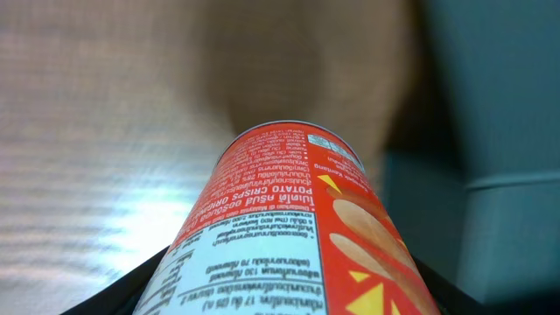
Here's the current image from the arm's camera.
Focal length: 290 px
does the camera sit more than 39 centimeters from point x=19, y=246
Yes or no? No
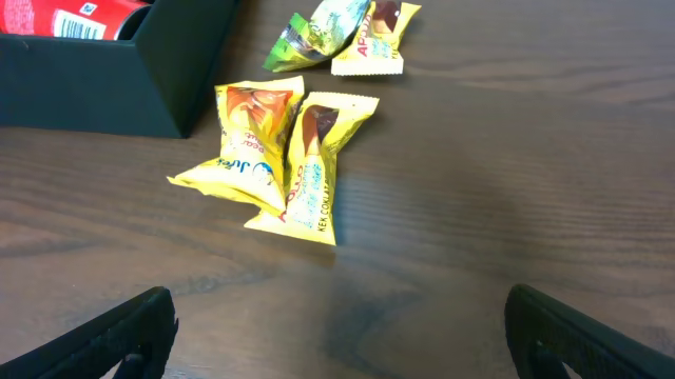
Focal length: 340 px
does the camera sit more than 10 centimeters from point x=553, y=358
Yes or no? No
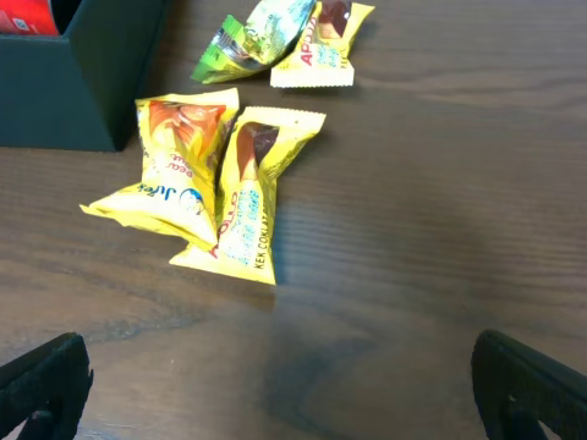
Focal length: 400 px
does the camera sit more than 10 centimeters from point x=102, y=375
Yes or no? Yes
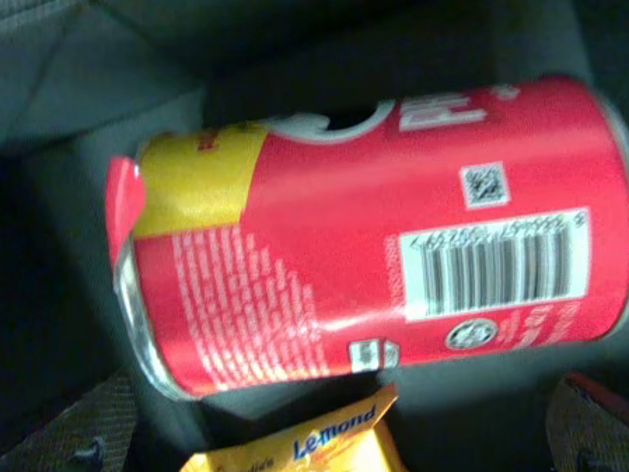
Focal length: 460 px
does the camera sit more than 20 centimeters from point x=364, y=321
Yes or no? No
